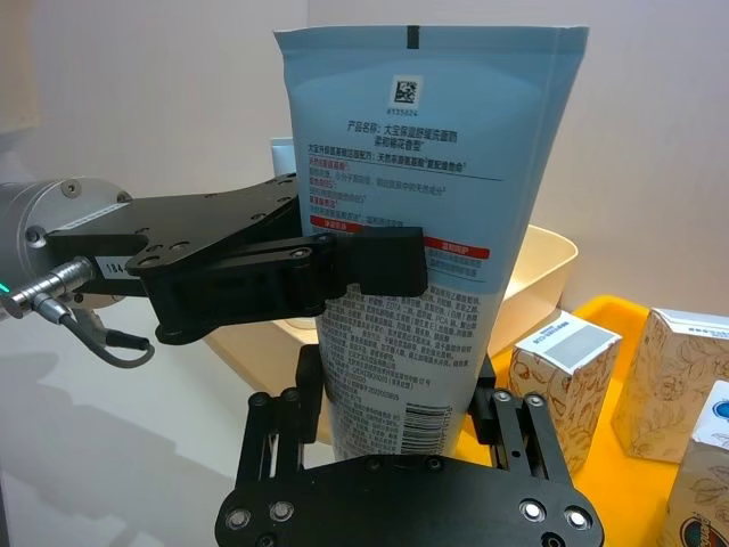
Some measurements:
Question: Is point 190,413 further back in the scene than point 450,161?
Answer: yes

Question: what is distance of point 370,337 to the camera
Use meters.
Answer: approx. 0.138 meters

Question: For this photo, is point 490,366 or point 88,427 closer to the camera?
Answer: point 490,366

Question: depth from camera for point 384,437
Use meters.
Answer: approx. 0.149 meters

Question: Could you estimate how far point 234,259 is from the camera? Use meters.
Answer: approx. 0.119 meters

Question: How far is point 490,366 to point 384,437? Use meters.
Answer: approx. 0.045 meters

